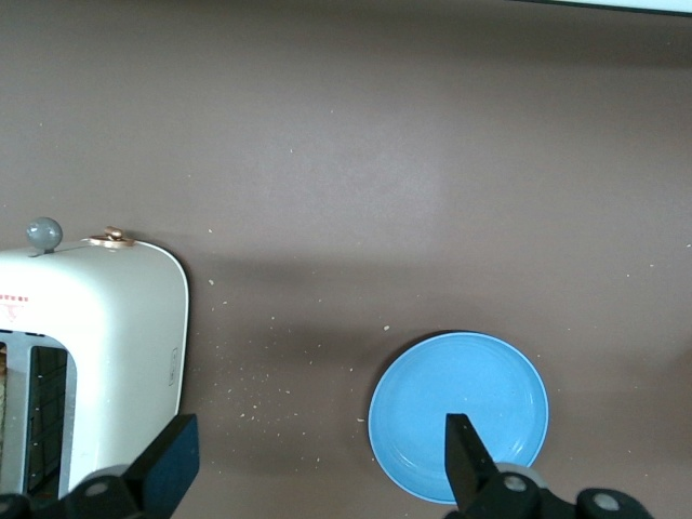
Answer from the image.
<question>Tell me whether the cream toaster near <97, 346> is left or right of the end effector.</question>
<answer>Left</answer>
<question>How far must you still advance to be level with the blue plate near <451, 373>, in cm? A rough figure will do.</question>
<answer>29 centimetres</answer>
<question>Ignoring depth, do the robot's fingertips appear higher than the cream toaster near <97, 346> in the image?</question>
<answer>No</answer>
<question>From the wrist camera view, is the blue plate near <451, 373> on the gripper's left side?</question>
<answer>No</answer>
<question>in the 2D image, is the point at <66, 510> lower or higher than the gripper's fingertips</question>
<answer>Lower</answer>
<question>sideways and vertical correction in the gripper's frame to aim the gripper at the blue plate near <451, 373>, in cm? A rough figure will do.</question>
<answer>12 centimetres to the right, 9 centimetres down</answer>
